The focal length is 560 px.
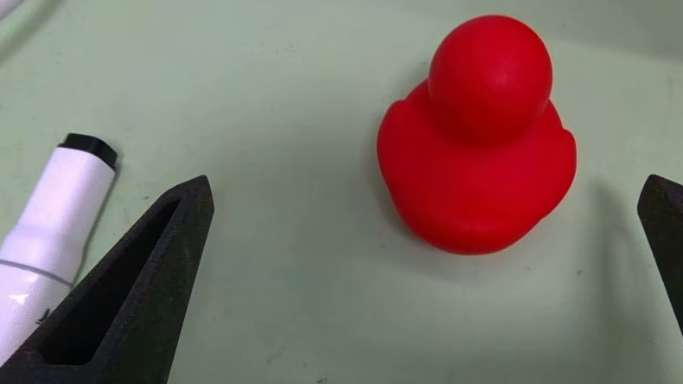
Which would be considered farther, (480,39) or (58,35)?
(58,35)

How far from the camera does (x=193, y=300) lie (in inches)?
5.55

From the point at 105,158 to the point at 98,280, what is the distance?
0.235 ft

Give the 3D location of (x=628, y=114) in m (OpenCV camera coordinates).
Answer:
(0.080, -0.022, 0.152)

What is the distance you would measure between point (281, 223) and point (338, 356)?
3.8 cm

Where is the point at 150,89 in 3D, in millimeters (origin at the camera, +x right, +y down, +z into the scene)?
(-56, -30, 171)

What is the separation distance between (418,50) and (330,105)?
0.032m

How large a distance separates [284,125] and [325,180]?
21 millimetres

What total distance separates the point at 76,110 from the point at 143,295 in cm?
10.5

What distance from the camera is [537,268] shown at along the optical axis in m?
0.135

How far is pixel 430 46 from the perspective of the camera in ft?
0.551

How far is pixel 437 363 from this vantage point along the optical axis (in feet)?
0.420

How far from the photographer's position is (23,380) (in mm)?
71

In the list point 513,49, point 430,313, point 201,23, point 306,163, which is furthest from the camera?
point 201,23

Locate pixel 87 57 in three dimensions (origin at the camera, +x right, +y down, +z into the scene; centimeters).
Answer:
(-7.8, -4.1, 17.9)

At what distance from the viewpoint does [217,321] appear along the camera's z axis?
138 millimetres

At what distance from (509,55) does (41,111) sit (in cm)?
13.6

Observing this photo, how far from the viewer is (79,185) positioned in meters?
0.144

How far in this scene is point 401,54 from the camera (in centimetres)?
16.8

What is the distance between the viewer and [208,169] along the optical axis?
0.516ft

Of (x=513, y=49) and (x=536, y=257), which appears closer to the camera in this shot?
(x=513, y=49)

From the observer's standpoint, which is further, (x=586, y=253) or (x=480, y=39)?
(x=586, y=253)

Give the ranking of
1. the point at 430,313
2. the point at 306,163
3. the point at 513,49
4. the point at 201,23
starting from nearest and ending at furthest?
the point at 513,49, the point at 430,313, the point at 306,163, the point at 201,23
